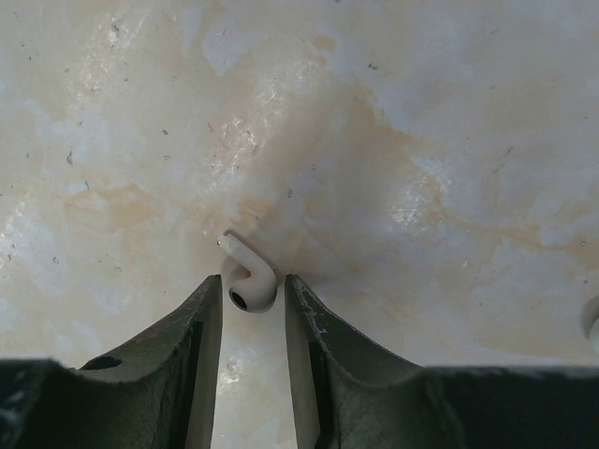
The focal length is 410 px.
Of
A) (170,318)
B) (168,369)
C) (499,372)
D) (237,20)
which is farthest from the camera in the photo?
(237,20)

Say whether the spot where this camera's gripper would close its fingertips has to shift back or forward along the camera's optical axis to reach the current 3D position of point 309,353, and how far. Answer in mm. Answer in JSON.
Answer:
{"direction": "back", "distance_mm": 66}

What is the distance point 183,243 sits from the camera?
15.1cm

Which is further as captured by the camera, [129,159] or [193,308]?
[129,159]

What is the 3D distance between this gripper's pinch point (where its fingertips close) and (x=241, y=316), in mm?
20

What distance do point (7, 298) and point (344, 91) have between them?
0.558ft

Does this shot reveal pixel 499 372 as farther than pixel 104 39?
No

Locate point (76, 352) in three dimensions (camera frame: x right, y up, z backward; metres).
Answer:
(-0.103, -0.059, -0.177)

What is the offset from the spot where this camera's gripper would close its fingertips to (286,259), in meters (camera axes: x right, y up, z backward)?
(0.012, 0.009, 0.000)

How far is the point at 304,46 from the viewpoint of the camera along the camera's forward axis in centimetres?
12.4

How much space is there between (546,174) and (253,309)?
105 mm

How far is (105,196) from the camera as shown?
14.8 cm

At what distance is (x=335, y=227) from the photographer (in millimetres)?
142

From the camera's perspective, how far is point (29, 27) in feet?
0.426

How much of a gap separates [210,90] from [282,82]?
0.079 ft

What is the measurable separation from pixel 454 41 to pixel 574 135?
45 millimetres

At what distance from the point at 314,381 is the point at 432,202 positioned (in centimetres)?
8.4

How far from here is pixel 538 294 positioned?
0.467 ft

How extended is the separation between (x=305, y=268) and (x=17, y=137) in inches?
4.71

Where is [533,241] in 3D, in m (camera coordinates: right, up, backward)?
(0.075, -0.006, -0.136)

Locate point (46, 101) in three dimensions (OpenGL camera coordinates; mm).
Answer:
(-91, 44, -138)

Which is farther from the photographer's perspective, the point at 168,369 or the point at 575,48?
the point at 575,48

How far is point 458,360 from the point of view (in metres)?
0.154

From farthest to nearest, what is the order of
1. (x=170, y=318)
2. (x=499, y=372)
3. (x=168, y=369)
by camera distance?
(x=170, y=318) > (x=168, y=369) > (x=499, y=372)

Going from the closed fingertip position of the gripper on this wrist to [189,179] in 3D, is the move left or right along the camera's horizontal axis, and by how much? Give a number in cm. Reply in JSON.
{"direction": "left", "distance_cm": 2.3}

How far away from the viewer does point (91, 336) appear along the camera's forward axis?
0.565 ft

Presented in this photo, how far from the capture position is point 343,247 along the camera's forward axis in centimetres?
14.4
